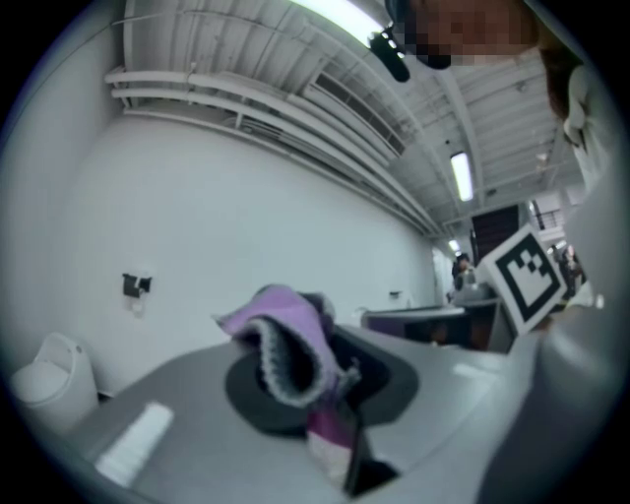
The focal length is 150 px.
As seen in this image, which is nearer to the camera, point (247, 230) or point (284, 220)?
point (247, 230)

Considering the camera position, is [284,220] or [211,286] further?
[284,220]

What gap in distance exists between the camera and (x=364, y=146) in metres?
1.35

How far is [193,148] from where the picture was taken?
916 millimetres

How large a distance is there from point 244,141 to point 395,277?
269.8 cm

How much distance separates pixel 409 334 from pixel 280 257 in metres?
1.19

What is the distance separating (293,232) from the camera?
1.34 meters

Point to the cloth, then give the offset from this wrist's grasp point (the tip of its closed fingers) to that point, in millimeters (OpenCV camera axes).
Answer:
(290, 339), offset (-22, -4, -33)

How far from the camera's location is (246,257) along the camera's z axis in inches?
42.14

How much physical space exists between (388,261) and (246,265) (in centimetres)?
197.1

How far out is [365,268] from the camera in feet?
5.95

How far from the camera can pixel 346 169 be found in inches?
68.03

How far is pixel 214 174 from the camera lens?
1010 millimetres

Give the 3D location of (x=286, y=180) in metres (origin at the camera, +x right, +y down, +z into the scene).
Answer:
(-0.298, -0.730, 1.403)

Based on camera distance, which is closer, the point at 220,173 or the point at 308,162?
the point at 220,173

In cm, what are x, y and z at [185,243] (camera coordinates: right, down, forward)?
(-91.4, -6.0, 83.7)

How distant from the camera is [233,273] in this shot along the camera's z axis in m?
1.00

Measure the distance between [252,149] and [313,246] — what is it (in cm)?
116.9
